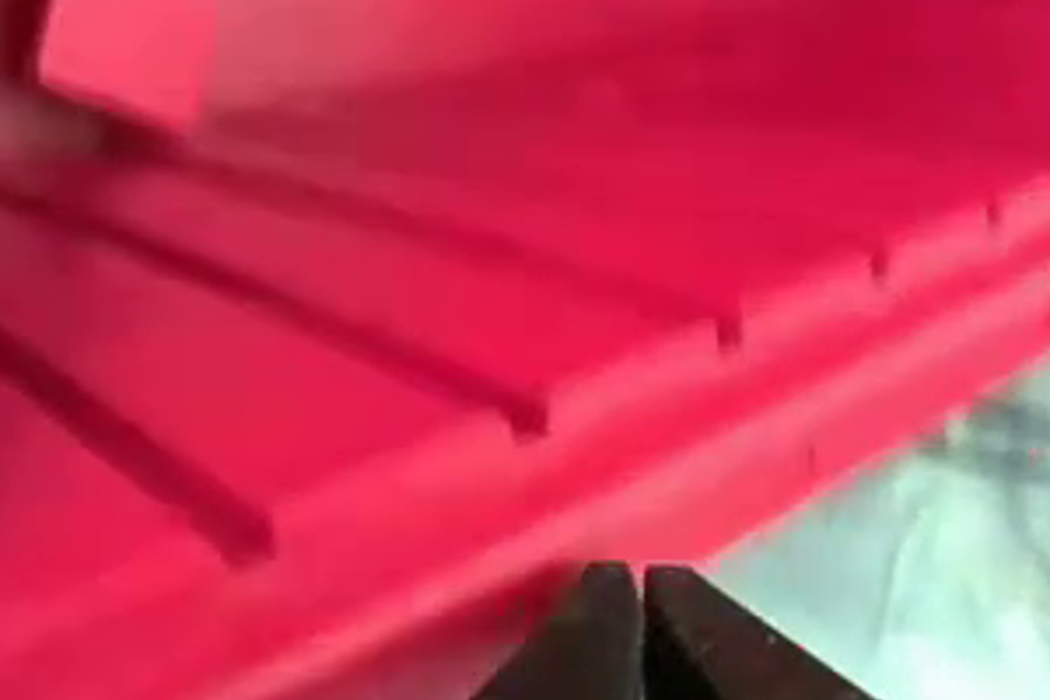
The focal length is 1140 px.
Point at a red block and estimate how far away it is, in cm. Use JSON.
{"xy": [124, 54], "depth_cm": 18.5}
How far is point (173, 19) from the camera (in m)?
0.189
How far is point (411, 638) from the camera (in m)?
0.101
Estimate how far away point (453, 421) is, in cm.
10.6
